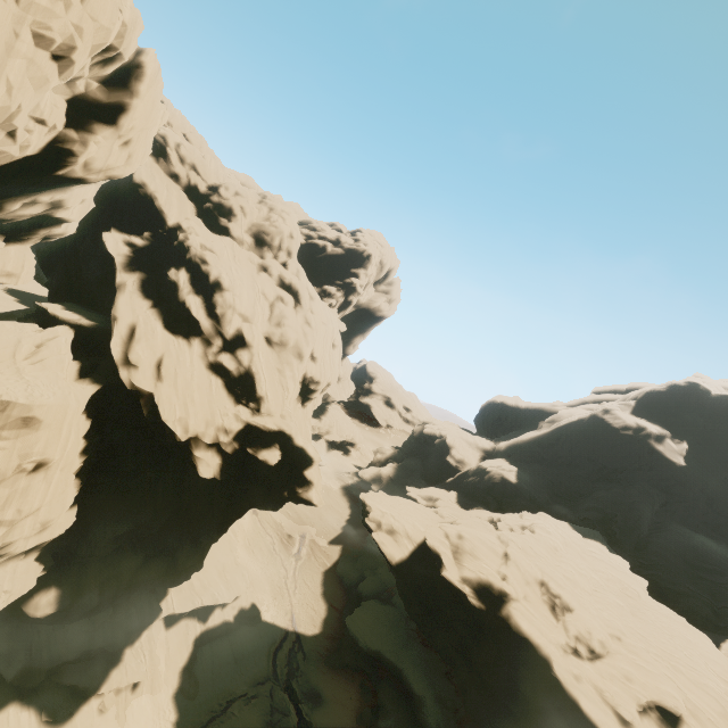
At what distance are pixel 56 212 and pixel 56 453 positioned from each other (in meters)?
17.8

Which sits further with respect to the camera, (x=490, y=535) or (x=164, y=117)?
(x=490, y=535)

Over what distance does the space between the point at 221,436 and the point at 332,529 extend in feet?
122

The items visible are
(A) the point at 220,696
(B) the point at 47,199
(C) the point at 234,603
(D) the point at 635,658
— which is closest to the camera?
(B) the point at 47,199

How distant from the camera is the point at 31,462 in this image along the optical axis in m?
20.5

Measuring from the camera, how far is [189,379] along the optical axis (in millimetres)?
30391

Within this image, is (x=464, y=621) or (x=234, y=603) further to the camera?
(x=234, y=603)

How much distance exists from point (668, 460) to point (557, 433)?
1544cm

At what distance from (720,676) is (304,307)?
5117cm

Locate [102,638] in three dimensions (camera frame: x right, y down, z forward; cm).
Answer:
(-1978, 2081, 2758)

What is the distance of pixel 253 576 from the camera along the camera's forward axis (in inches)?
1812

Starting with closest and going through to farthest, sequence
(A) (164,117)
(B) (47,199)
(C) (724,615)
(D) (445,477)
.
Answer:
1. (B) (47,199)
2. (A) (164,117)
3. (C) (724,615)
4. (D) (445,477)

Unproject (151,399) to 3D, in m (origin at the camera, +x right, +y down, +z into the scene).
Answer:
(-16.15, 2.73, 27.70)

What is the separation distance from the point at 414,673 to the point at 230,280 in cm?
4286

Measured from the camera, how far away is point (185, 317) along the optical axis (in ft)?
109

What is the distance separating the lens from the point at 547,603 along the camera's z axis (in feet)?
106

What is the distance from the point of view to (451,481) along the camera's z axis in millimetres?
65000

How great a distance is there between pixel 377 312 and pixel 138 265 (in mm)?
44519

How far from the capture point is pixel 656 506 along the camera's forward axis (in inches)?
2073

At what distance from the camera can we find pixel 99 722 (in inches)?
982

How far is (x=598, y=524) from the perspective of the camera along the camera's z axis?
51969mm

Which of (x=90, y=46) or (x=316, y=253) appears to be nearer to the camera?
(x=90, y=46)

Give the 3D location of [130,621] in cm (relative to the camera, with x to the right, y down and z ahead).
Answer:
(-1907, 2102, 2970)
